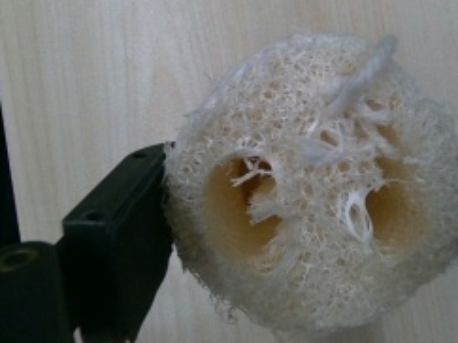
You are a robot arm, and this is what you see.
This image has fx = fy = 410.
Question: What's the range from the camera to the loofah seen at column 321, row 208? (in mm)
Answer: 77

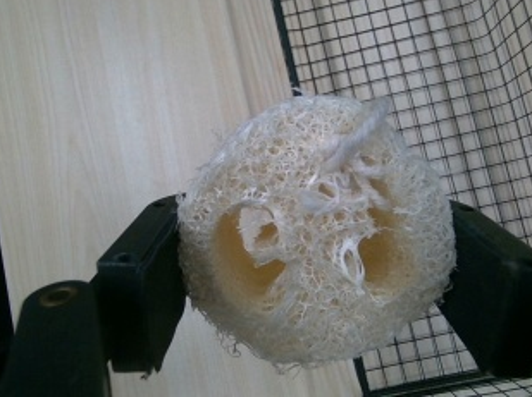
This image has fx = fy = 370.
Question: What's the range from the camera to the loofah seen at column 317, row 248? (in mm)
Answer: 69

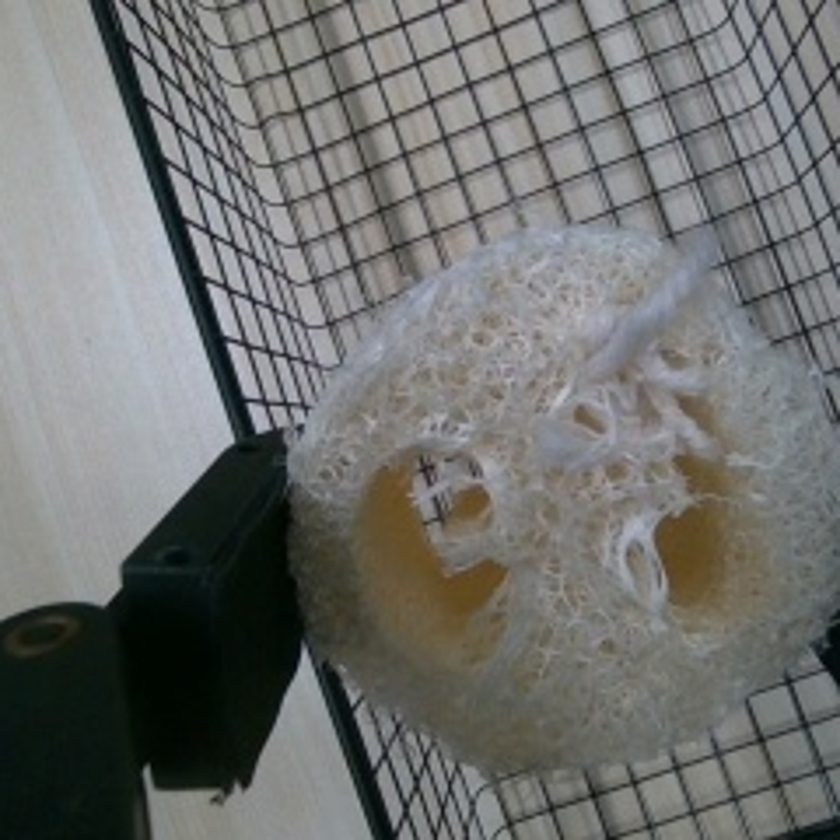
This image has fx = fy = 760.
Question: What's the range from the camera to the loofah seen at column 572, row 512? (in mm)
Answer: 68

